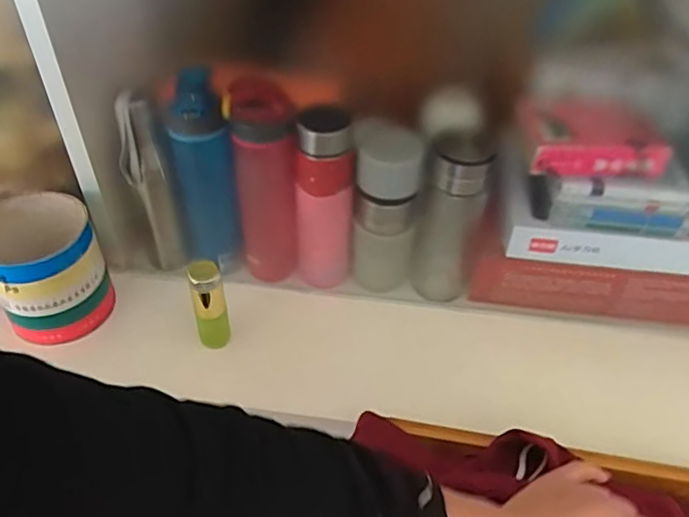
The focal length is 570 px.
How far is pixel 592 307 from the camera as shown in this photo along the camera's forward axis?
66.1cm

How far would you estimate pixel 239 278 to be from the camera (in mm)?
694

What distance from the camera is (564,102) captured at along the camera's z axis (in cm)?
60.9

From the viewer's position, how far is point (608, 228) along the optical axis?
0.591 metres

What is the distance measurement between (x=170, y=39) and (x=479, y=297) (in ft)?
1.630

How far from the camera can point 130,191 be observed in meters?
0.624

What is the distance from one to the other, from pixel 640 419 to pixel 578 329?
0.364 feet

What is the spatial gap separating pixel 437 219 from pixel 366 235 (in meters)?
0.084

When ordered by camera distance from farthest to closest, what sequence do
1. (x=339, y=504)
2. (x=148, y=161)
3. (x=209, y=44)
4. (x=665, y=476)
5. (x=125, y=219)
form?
(x=209, y=44) > (x=125, y=219) > (x=148, y=161) > (x=665, y=476) > (x=339, y=504)

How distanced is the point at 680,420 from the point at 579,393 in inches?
3.85

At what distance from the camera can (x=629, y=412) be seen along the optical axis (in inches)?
24.08

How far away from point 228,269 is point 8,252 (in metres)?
0.238

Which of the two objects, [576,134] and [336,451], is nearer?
[336,451]

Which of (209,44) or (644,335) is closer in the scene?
(644,335)

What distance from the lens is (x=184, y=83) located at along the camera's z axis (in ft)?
1.831

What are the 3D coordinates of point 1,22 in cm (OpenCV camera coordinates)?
(-32.0, -22.0, 52.5)

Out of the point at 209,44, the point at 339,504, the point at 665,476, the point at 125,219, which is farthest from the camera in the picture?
the point at 209,44

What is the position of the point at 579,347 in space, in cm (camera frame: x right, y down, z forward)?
(26.3, 9.9, 65.3)

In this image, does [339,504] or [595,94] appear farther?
[595,94]

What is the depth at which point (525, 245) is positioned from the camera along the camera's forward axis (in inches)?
24.30

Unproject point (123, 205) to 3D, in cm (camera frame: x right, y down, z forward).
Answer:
(-25.1, -6.0, 64.4)

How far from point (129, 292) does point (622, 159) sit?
1.827ft

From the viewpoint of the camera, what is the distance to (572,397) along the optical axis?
2.052ft
